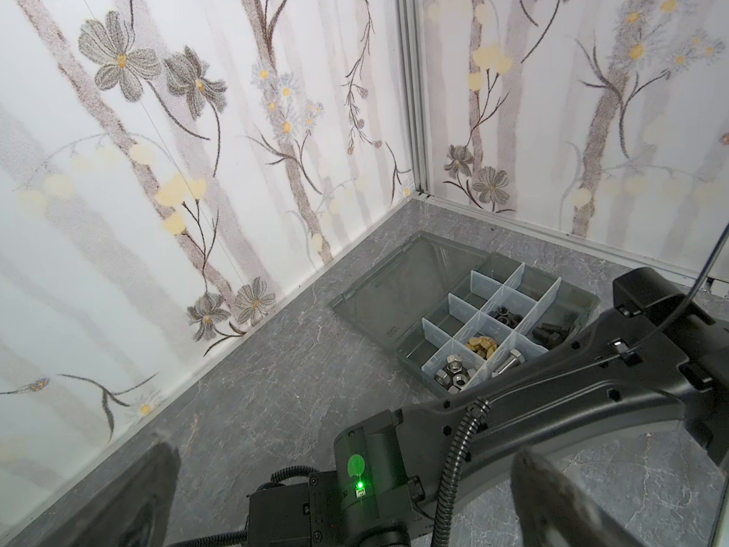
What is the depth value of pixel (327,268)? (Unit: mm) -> 812 millimetres
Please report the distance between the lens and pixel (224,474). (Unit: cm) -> 51.3 centimetres
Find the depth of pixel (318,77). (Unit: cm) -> 66.3 centimetres
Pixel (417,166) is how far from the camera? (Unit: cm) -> 97.5 centimetres
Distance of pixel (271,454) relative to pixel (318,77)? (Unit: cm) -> 65.8 centimetres
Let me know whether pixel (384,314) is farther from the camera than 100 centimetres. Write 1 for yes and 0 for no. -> 0
